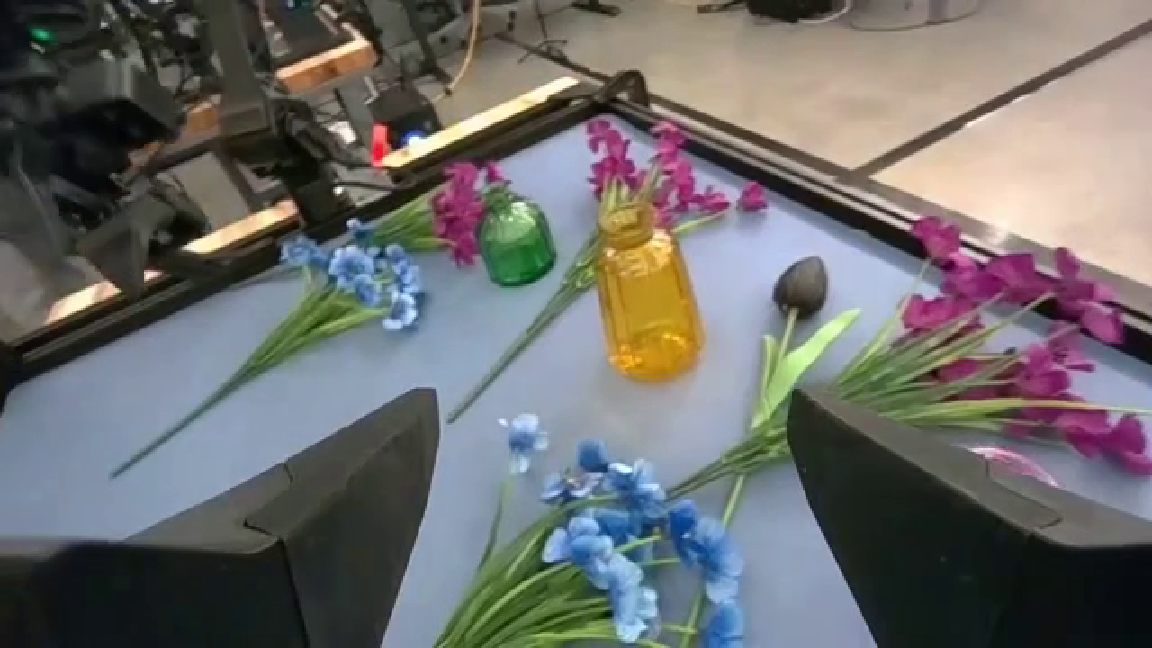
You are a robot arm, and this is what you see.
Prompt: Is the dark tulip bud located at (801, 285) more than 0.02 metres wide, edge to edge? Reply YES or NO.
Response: YES.

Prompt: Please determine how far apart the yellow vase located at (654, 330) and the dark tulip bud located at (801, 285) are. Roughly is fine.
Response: In the real scene, the yellow vase located at (654, 330) and the dark tulip bud located at (801, 285) are separated by 0.11 metres, point to point.

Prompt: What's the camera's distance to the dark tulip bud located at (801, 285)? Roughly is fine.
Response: The camera's distance to the dark tulip bud located at (801, 285) comes out to 0.39 metres.

